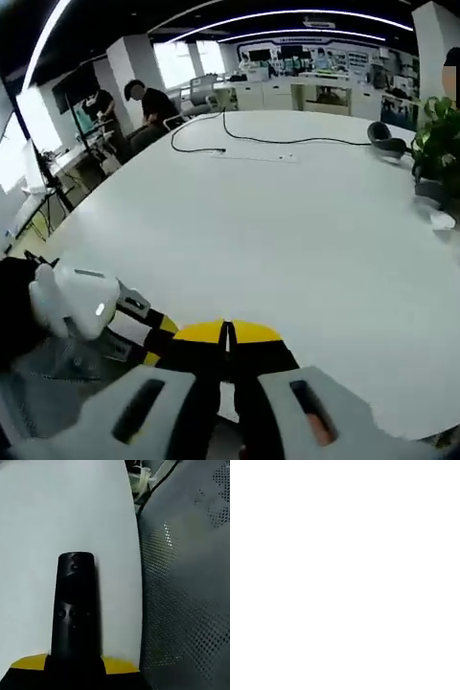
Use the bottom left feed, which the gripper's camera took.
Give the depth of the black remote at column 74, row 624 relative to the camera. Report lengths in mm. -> 109 millimeters
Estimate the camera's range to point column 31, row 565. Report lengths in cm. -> 15.5 centimeters
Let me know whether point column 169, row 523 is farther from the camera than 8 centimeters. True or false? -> true
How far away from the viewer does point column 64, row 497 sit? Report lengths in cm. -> 23.5 centimeters
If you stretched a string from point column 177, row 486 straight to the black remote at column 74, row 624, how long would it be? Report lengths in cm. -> 18.6 centimeters
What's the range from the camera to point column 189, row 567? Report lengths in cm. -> 13.4 centimeters
